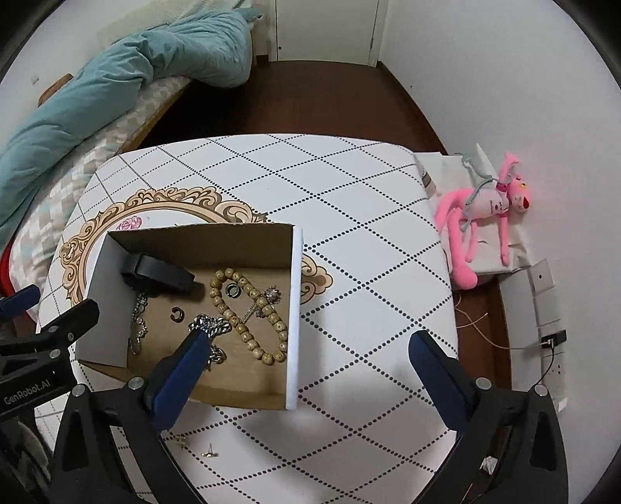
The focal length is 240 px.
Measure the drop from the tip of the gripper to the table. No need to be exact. around 0.07 m
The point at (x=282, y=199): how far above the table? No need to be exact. around 0.00 m
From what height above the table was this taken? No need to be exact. around 0.20 m
